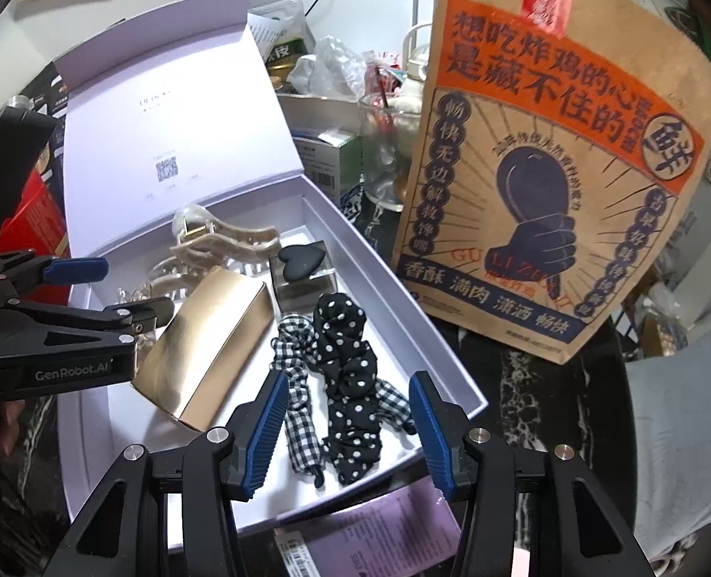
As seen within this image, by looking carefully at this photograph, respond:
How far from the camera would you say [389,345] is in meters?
0.191

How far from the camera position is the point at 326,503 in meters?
0.103

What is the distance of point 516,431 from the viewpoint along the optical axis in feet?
0.519

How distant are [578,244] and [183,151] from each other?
0.948 feet

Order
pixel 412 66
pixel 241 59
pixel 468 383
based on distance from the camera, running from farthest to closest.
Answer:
1. pixel 412 66
2. pixel 241 59
3. pixel 468 383

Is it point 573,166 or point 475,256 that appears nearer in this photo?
point 573,166

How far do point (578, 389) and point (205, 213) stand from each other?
1.043 ft

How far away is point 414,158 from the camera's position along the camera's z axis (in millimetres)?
136

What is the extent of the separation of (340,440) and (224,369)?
7.9cm

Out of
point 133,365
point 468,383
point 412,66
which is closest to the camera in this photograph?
point 133,365

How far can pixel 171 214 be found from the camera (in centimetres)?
20.1

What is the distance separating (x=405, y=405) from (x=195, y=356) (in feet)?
0.390

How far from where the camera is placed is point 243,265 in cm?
24.1

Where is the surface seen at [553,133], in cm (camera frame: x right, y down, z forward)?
(8.8, -6.9, 9.8)

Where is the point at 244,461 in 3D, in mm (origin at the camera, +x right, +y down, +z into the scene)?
(-29, 46, 66)

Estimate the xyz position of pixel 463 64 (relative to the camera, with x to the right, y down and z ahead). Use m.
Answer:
(0.046, -0.095, 0.094)

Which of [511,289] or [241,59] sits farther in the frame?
[241,59]

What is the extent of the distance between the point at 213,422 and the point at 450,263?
0.580ft

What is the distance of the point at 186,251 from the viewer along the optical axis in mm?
191

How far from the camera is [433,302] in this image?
0.202 m

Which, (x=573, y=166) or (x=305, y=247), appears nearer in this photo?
(x=573, y=166)

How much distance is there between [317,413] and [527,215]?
0.161 m

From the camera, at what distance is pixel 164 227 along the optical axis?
0.660 feet
